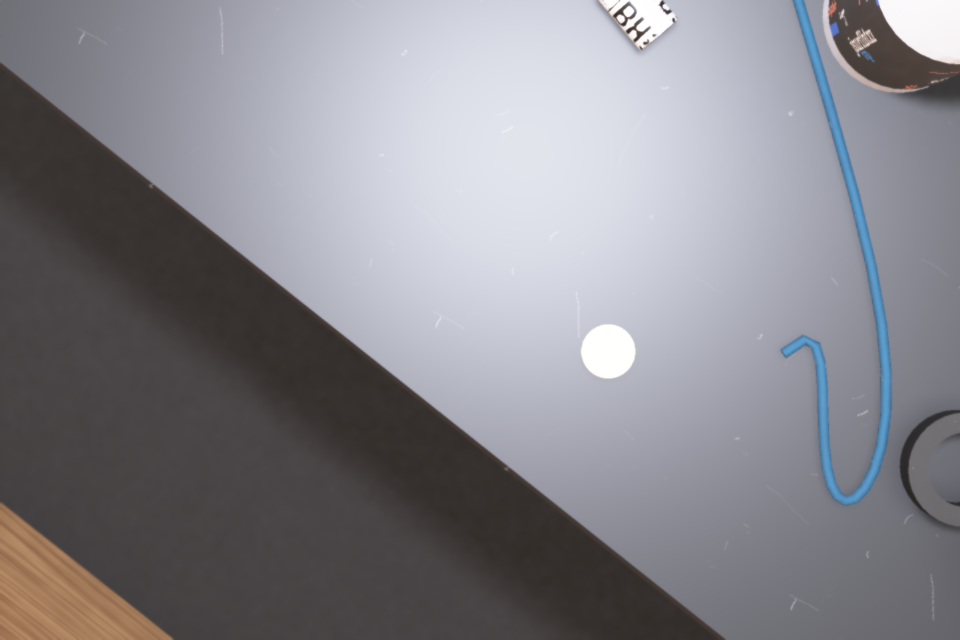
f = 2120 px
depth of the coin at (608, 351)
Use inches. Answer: ~36 inches
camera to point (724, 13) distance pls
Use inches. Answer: ~36 inches
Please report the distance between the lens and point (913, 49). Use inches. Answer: ~32 inches
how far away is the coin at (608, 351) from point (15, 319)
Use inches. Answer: ~33 inches
